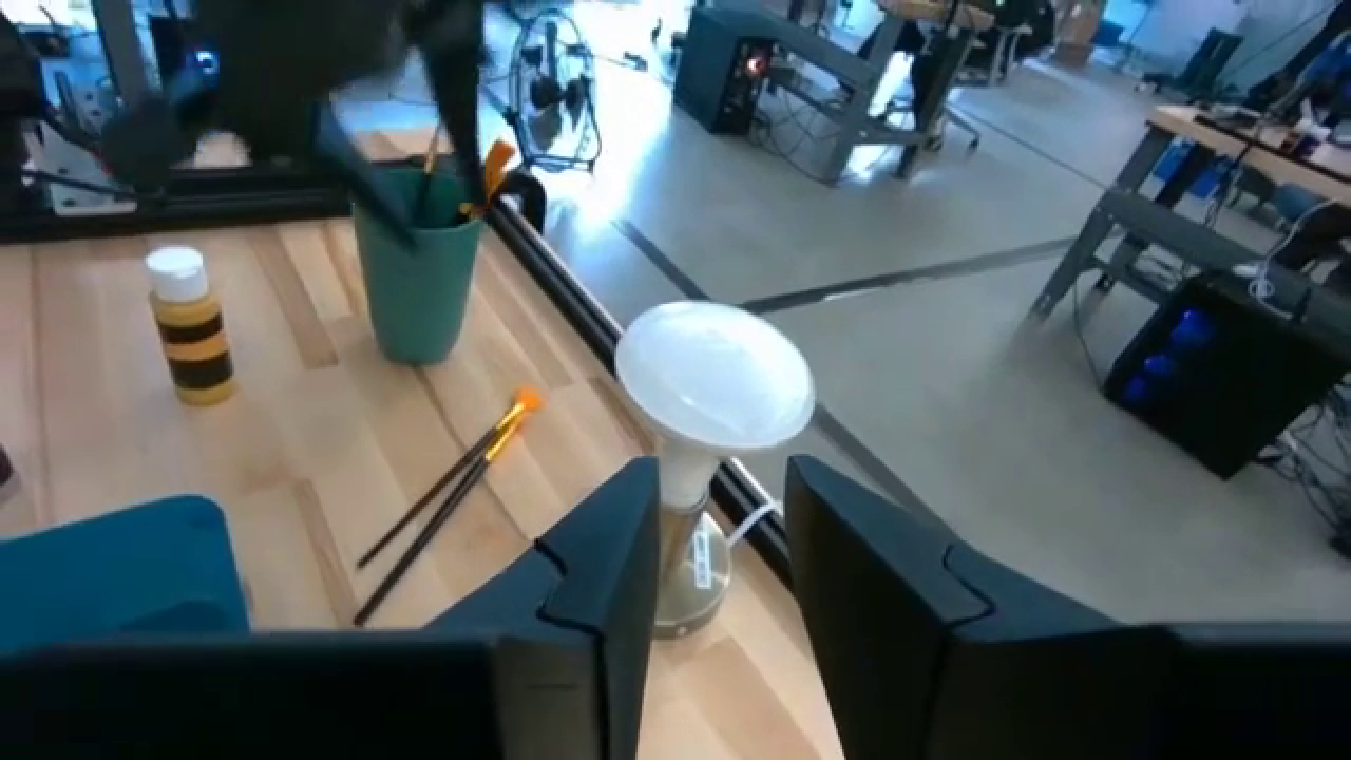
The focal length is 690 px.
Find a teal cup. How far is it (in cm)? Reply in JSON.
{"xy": [414, 269], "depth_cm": 45.1}
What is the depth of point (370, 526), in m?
0.398
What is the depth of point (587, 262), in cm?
233.6
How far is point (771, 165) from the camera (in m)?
3.423
